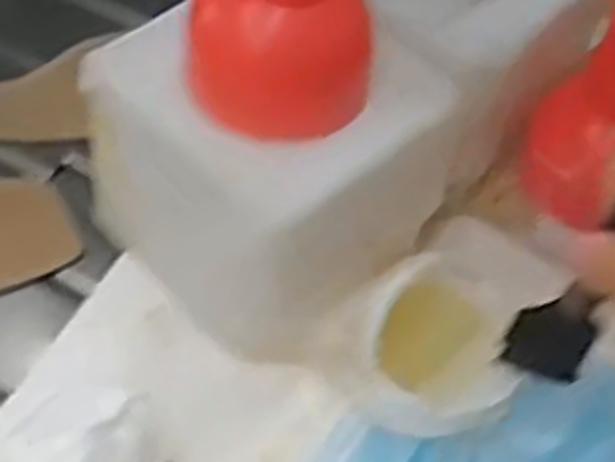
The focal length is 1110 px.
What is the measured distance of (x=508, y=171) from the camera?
52.3 cm

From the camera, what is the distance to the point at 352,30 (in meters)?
0.398

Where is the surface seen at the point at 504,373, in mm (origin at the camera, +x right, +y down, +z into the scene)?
(78, 56, 443)

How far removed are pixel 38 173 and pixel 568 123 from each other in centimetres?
29.5

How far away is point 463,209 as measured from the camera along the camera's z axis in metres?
0.540

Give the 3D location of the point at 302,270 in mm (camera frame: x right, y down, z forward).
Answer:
(-2, 16, 438)

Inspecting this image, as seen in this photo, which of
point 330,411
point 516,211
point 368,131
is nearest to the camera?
point 368,131

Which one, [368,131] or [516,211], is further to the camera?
[516,211]

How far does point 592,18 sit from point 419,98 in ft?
0.328

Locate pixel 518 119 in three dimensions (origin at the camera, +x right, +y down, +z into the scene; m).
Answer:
(0.092, -0.049, 0.488)

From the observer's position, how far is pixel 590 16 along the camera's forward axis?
47.2 centimetres

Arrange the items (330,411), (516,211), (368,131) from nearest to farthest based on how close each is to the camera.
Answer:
(368,131) < (330,411) < (516,211)

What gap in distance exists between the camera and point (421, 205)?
1.509ft

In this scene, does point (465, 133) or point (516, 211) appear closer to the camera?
point (465, 133)

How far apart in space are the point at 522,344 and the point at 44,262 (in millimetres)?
272

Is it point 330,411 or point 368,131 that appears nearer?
point 368,131

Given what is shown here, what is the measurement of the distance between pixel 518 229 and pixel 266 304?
0.139m

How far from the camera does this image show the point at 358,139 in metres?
0.417

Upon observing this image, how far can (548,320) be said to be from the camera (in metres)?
0.430

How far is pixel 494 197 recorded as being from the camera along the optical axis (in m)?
0.529

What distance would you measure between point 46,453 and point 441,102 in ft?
0.654

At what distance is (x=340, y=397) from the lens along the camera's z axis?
462mm

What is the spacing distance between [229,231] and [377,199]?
60 mm
